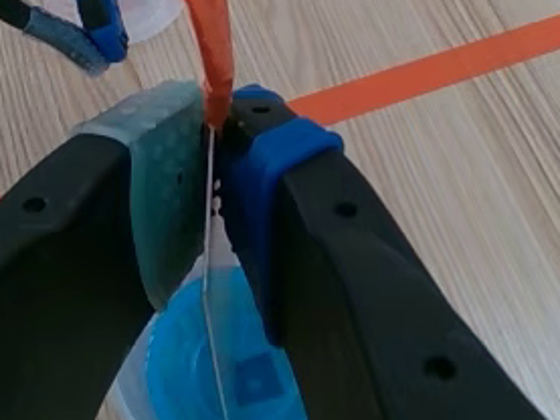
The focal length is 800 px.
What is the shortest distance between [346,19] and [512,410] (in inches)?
15.00

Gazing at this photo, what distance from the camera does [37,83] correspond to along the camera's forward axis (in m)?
0.412

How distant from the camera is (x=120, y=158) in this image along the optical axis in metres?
0.099

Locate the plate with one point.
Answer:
(219,287)

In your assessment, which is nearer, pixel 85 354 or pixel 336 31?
pixel 85 354

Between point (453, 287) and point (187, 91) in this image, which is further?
point (453, 287)

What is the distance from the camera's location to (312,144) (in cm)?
10.4

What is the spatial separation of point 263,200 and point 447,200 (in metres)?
0.302

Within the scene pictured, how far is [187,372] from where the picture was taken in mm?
353

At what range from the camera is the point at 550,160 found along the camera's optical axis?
0.399 meters

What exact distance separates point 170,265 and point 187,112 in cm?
2.3

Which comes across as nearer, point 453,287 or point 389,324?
point 389,324

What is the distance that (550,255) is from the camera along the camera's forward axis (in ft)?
1.257

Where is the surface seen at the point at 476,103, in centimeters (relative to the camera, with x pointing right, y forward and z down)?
(10.2, 40.9, -5.5)

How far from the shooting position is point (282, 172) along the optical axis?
100 mm

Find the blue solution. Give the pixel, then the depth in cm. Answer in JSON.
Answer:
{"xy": [187, 394], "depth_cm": 34.9}

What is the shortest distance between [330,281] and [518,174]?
33.5cm

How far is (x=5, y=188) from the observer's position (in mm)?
393

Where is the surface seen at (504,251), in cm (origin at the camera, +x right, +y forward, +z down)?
(10.7, 38.3, 1.9)
